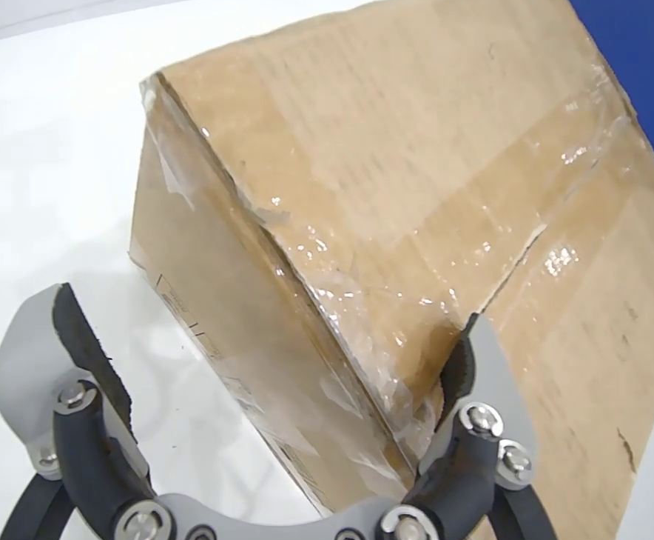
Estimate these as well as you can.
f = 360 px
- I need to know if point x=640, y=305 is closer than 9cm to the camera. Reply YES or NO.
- NO
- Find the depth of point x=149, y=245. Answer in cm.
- 16.4cm
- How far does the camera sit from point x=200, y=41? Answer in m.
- 0.288m
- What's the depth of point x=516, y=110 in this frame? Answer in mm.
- 189mm
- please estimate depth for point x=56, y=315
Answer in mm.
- 83mm
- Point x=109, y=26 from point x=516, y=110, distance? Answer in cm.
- 28.1cm
